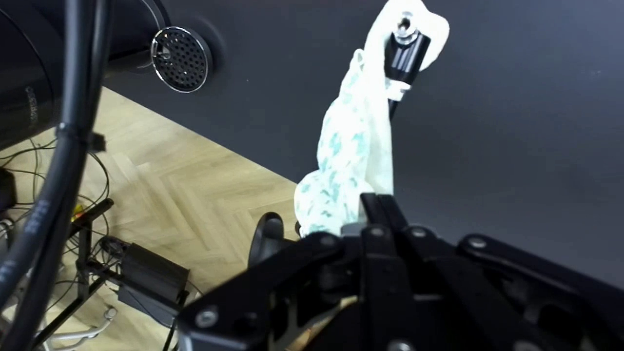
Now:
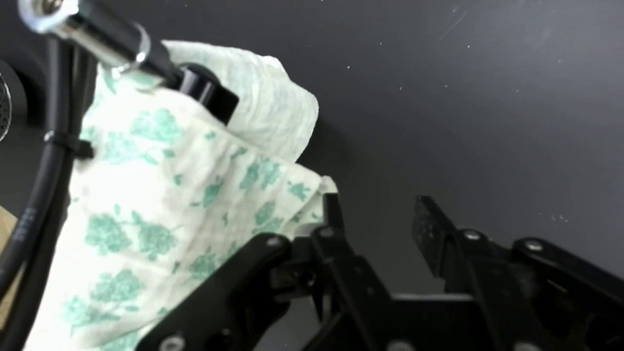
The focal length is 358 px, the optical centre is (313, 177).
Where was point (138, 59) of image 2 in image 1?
[412, 36]
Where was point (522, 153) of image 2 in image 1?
[571, 32]
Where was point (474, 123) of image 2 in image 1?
[535, 15]
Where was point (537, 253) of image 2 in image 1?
on the gripper
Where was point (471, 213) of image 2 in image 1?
[534, 81]
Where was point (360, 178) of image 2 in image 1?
[451, 69]
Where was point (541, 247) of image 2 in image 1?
on the gripper
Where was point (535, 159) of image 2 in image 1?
[581, 34]
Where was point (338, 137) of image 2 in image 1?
hidden
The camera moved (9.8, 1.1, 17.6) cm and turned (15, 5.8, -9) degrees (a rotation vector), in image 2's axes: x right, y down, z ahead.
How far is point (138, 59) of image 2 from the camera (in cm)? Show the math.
Match in image 1: (412, 36)
Lens distortion: small
Without the rotation = (412, 36) rotated by (-15, -5.8, 9) degrees = (381, 151)
Disparity in x = 381 - 138 = 243 px
Pixels from centre = 381 - 313 = 68 px
Depth = (focal length × move right - pixels from centre × move ahead) / disparity = (358 × 9.8 - 68 × 17.6) / 243 = (3508.4 - 1196.8) / 243 = 2311.6 / 243 = 9.5 cm
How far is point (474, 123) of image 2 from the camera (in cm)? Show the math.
Match in image 1: (535, 15)
Lens distortion: small
Without the rotation = (535, 15) rotated by (-15, -5.8, 9) degrees = (488, 152)
Disparity in y = 152 - 123 = 29 px
Pixels from centre = 152 - 177 = -25 px
Depth = (focal length × move down - pixels from centre × move ahead) / disparity = (358 × 1.1 - (-25) × 17.6) / 29 = (393.8 - (-440)) / 29 = 833.8 / 29 = 28.8 cm
